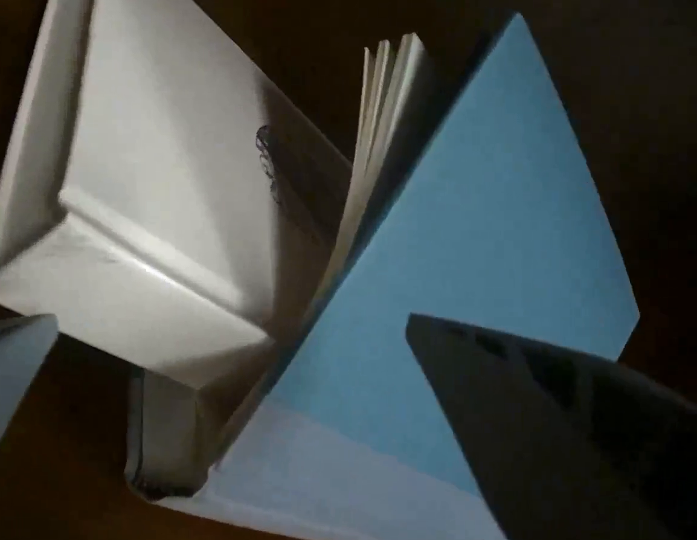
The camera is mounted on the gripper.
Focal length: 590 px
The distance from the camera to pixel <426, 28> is 274 millimeters.
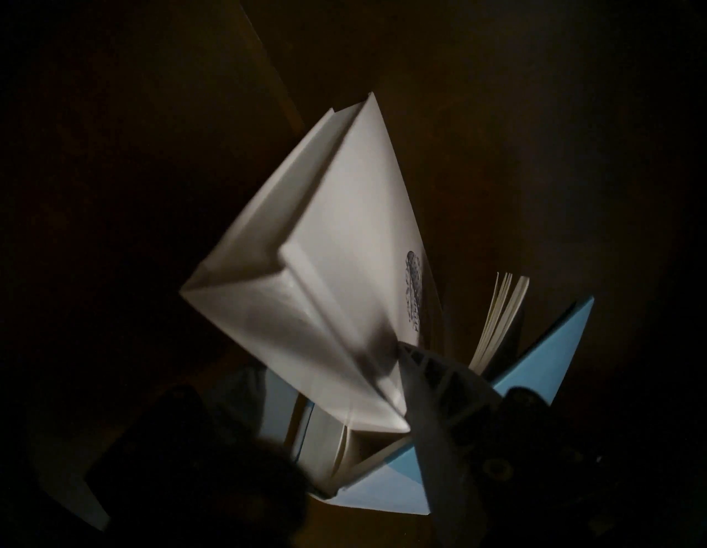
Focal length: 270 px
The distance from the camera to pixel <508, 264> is 231 millimeters.
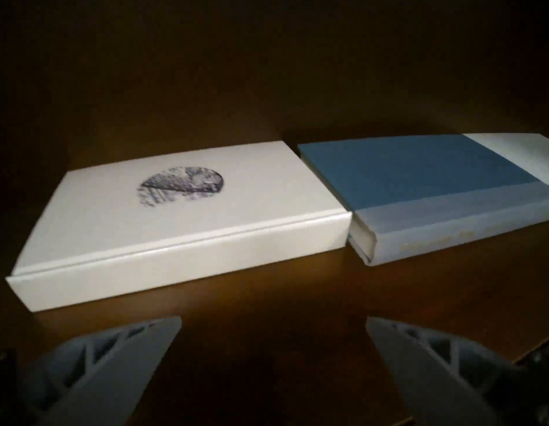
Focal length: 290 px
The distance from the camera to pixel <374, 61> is 310 millimeters.
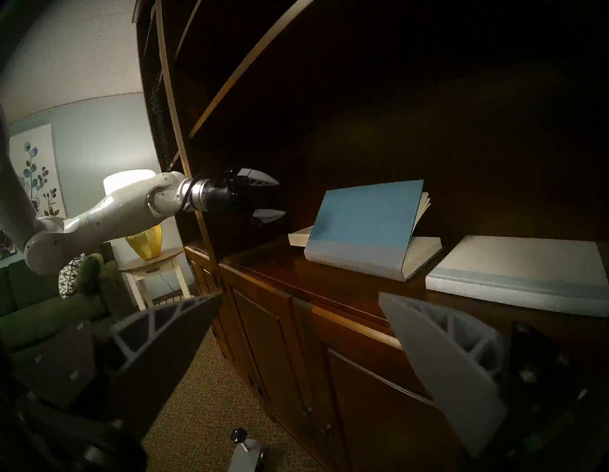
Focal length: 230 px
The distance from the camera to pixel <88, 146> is 2054 millimeters.
